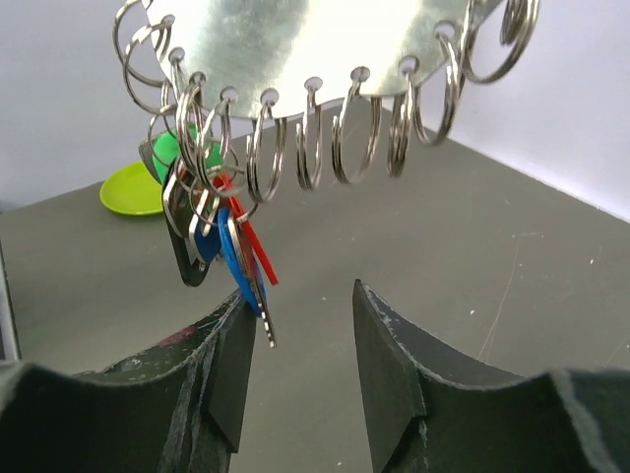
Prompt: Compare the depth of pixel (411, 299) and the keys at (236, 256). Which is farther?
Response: Pixel (411, 299)

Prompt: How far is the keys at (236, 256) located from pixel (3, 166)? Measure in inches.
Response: About 25.6 in

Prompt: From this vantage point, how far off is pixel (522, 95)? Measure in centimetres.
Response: About 60.4 cm

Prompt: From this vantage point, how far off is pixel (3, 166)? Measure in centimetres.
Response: About 57.1 cm

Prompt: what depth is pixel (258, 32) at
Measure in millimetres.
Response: About 87 mm

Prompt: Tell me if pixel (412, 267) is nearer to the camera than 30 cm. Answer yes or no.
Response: No

